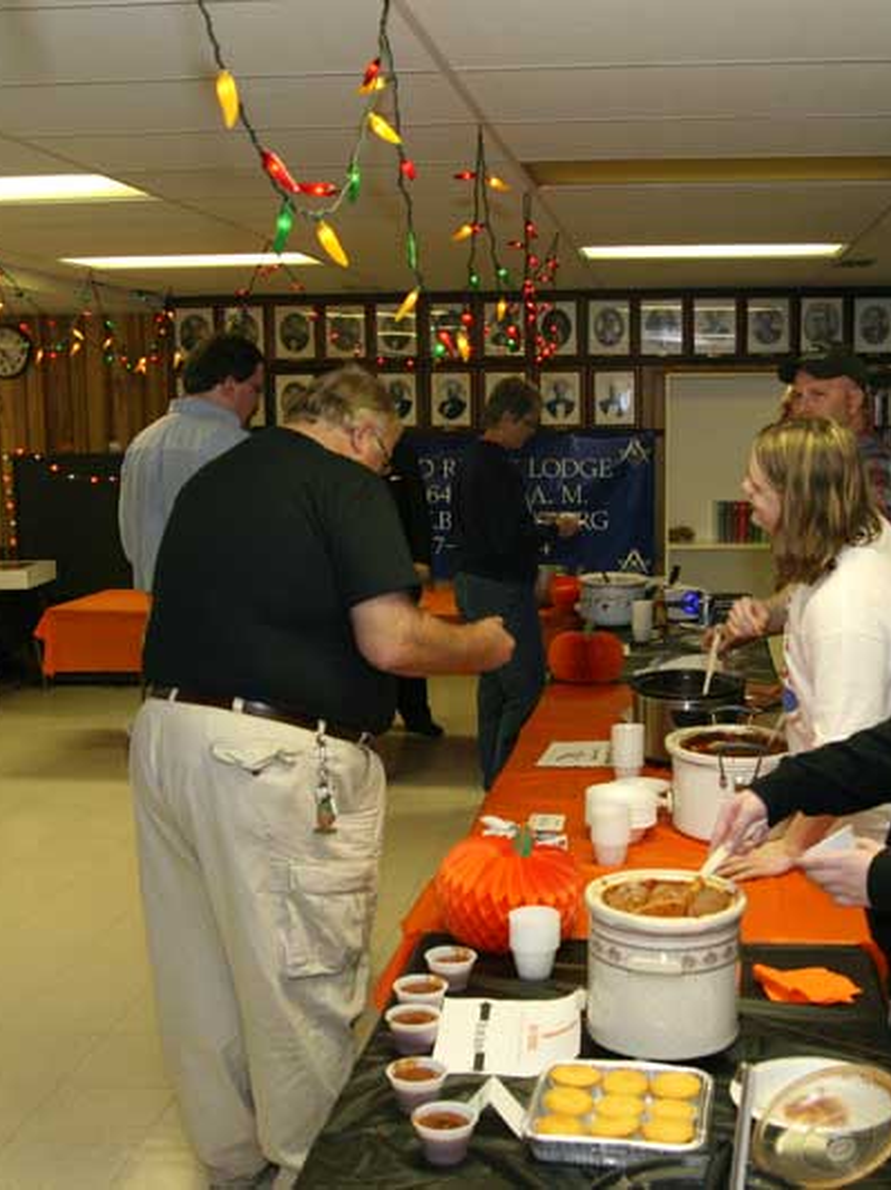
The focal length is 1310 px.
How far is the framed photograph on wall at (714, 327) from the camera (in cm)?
866.4
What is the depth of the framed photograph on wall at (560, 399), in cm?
887.1
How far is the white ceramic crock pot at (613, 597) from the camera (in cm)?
538.7
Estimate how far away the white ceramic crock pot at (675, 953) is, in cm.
160.4
